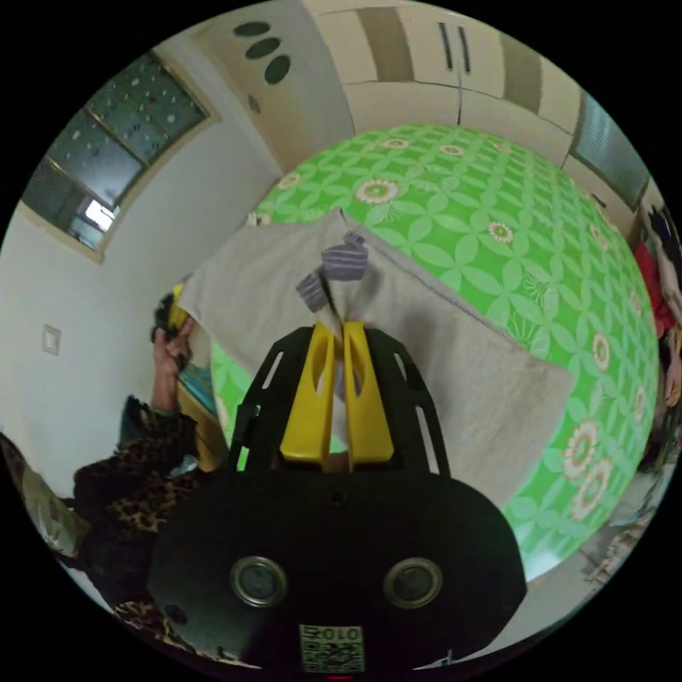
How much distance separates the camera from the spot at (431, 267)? 25.7cm
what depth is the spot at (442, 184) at 28.2cm
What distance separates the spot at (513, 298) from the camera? 21.5cm
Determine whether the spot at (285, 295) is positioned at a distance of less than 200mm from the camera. no
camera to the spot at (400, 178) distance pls 30.8cm
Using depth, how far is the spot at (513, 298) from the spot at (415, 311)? 15.7cm
